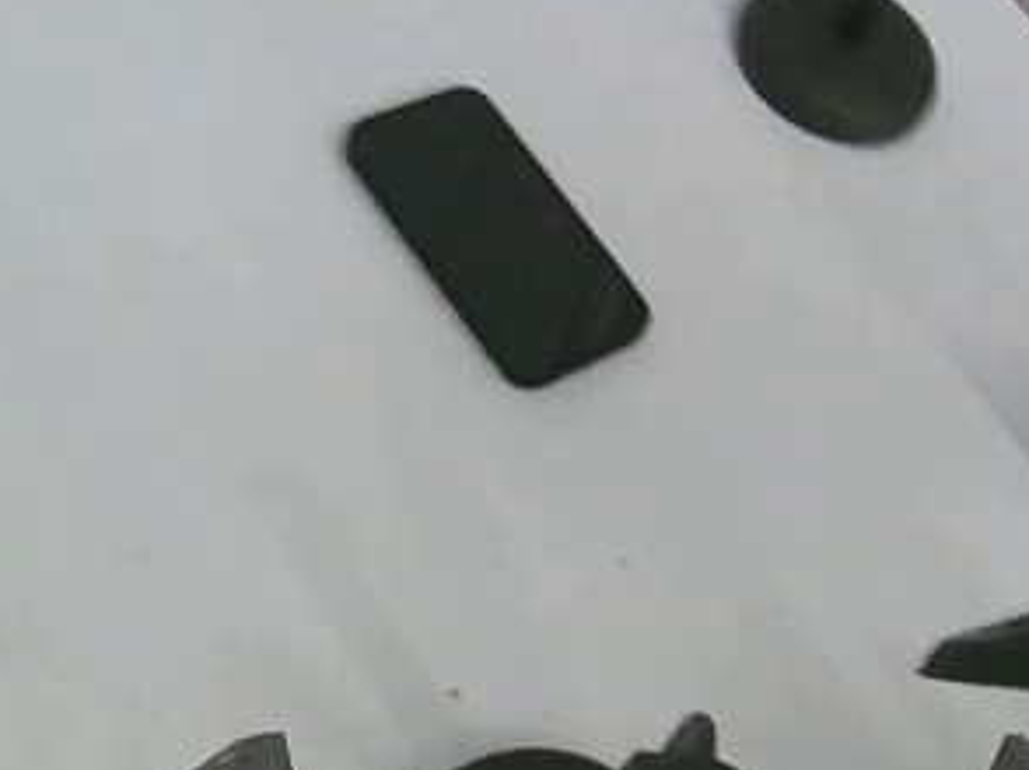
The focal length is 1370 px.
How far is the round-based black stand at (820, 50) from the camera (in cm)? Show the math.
True size ≈ 10.8 cm
Edge pixels: (743, 12), (928, 104)
Apparent size = √((928 - 743)² + (104 - 12)²) = 207 px
Distance from the camera = focal length × true size / apparent size = 1370 × 10.8 / 207 = 71.5 cm
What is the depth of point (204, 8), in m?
0.624
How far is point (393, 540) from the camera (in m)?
0.541
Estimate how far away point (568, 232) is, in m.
0.622
